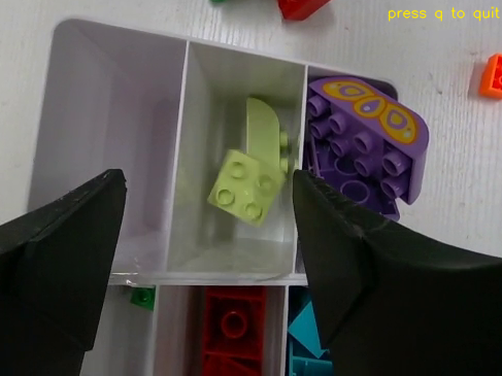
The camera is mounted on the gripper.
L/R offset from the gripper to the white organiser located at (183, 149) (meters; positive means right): -0.010
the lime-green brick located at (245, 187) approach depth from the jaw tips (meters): 0.040
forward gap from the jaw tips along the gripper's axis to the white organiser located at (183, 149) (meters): 0.018
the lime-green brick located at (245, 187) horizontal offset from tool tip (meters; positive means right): 0.020
